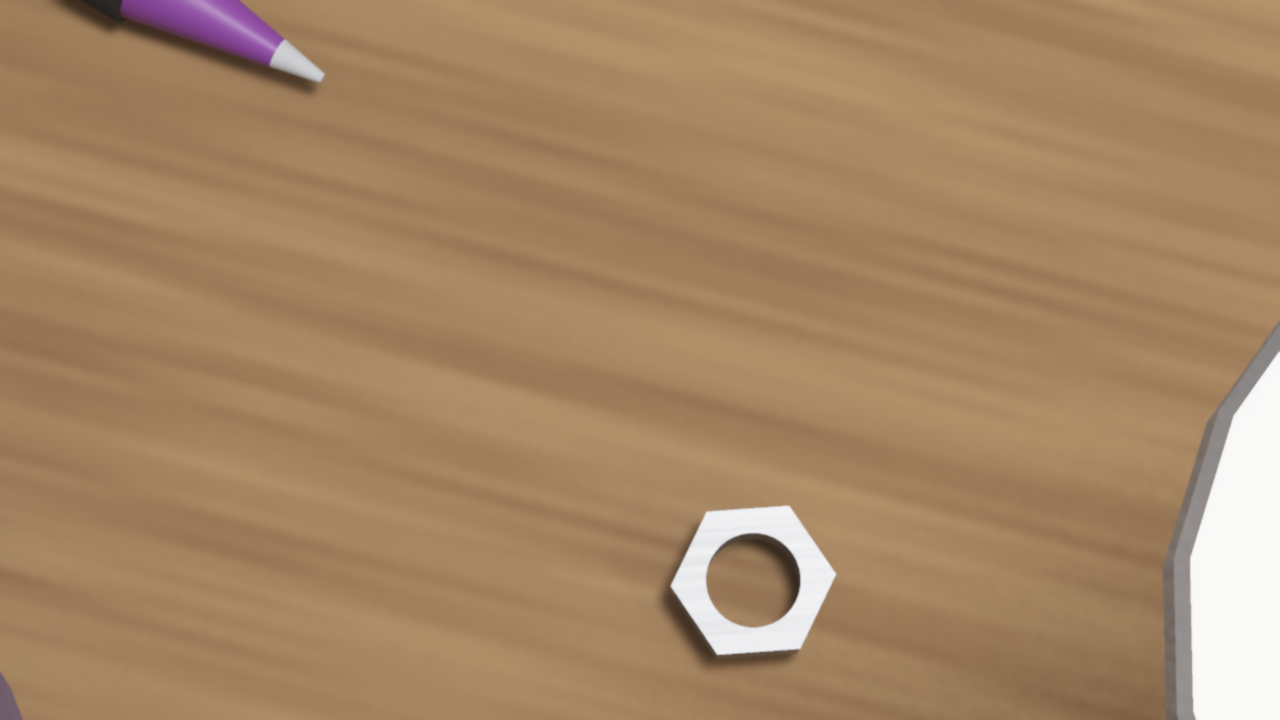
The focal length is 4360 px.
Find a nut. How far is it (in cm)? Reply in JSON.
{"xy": [772, 532], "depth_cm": 58.7}
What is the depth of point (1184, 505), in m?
0.29
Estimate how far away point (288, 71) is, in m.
0.60
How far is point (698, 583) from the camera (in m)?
0.59
